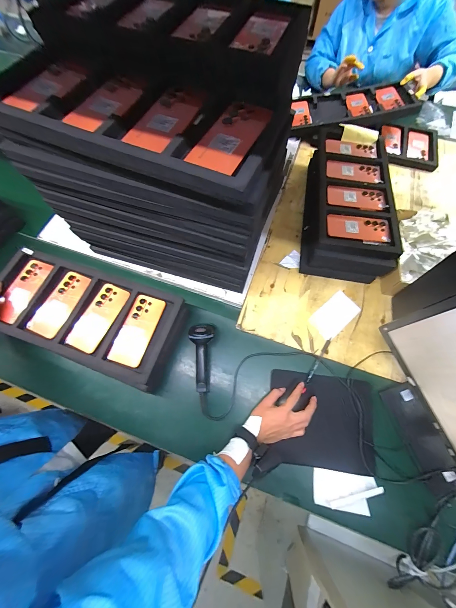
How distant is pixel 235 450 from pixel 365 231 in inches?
24.65

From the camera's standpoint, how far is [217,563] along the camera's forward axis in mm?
1102

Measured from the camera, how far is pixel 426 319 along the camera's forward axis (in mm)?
408

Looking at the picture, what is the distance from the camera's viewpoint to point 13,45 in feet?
4.513

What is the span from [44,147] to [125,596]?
63.1 centimetres

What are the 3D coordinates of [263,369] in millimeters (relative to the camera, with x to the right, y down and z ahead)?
(98, 171, 632)

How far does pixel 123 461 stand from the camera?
570 mm

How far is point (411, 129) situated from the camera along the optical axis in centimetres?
87.2

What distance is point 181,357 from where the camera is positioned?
64.1 centimetres

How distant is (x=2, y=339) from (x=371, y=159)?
3.949ft

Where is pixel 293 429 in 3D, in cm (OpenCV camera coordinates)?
(15.1, 28.2, 54.3)

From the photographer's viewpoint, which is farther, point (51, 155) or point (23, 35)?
point (23, 35)

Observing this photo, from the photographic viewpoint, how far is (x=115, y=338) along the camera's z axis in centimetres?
59.3

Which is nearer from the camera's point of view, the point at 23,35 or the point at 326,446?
the point at 326,446

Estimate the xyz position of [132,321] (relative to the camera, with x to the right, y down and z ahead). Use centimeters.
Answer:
(-23.7, 4.3, 60.7)

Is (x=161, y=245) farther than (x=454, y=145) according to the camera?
No

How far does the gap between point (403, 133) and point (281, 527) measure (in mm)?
1727

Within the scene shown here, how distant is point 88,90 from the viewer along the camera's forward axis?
404 mm

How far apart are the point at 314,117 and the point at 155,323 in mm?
1037

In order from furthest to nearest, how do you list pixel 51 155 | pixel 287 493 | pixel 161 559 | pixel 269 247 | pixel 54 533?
1. pixel 269 247
2. pixel 287 493
3. pixel 51 155
4. pixel 54 533
5. pixel 161 559

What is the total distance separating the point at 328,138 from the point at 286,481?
994 mm

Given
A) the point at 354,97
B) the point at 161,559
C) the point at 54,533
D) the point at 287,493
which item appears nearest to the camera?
the point at 161,559

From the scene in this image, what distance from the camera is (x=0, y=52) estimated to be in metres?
1.358
